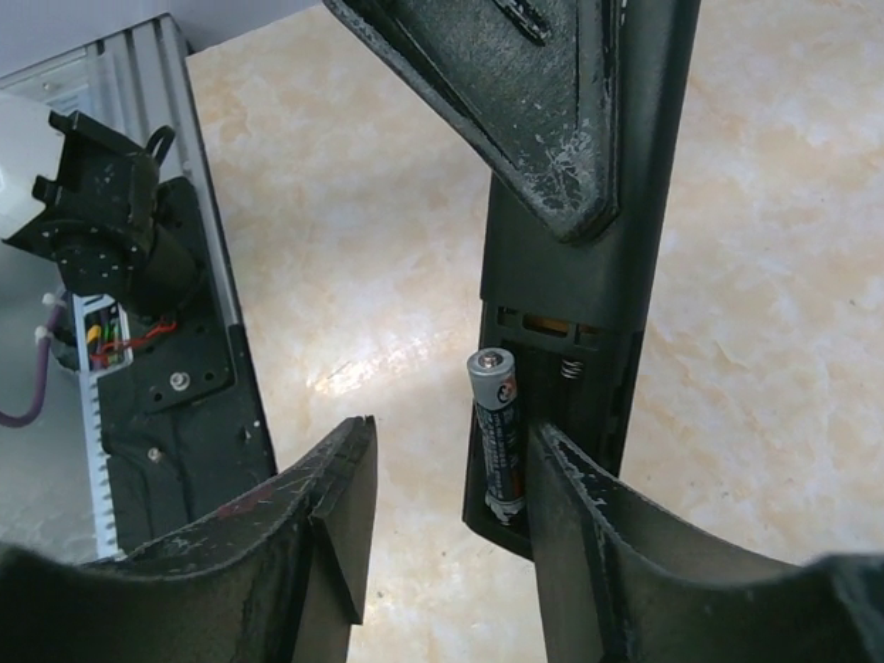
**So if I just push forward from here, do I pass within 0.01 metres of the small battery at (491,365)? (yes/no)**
No

